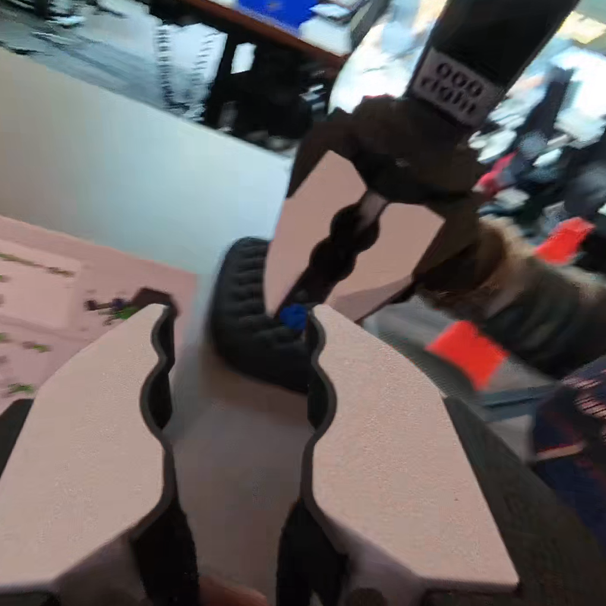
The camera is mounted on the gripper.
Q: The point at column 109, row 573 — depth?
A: 5.9 centimetres
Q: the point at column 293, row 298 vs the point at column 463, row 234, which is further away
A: The point at column 463, row 234
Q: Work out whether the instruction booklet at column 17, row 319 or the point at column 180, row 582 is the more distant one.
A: The instruction booklet at column 17, row 319
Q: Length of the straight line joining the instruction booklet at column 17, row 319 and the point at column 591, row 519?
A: 26.8 centimetres
